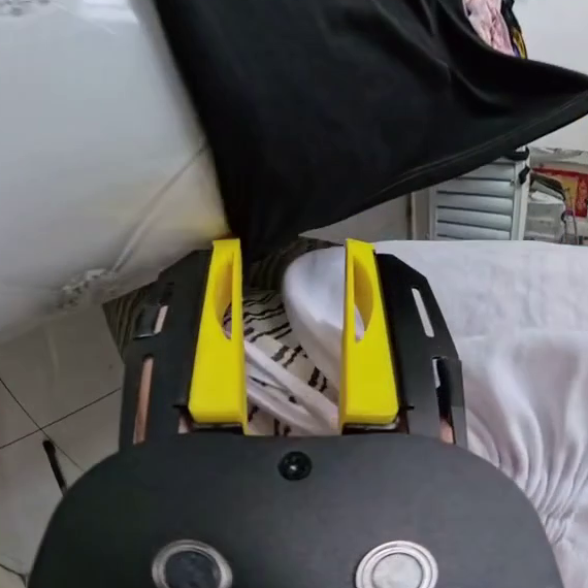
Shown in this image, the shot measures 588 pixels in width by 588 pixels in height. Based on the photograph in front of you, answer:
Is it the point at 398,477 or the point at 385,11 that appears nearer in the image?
the point at 398,477

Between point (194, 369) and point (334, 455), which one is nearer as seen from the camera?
point (334, 455)

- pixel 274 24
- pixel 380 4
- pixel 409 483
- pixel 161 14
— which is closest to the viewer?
pixel 409 483

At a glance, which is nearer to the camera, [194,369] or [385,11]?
[194,369]

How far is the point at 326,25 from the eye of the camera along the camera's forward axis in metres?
0.120

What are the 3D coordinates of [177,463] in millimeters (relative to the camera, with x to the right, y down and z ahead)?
(-23, 35, 52)

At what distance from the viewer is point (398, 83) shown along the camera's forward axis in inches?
7.03

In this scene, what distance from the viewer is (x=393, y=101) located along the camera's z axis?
0.178 m

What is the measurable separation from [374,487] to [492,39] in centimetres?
73.5

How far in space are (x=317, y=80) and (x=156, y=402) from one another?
0.159 meters

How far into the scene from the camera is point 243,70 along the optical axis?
0.097 meters

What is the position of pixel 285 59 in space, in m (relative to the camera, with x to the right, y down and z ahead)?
(-0.005, -0.111, 0.109)

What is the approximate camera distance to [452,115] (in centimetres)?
26.5

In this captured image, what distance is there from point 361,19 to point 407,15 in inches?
4.37

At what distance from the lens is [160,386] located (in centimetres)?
7.1

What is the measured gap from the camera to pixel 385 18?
0.485 feet

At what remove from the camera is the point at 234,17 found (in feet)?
0.281

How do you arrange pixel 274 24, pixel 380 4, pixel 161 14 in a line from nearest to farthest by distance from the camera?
1. pixel 161 14
2. pixel 274 24
3. pixel 380 4

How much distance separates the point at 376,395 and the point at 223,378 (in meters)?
0.039

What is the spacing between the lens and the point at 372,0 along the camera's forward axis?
0.454ft

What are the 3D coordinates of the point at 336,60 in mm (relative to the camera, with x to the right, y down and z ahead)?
(25, -134, 131)

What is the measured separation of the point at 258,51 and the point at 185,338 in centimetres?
12.2
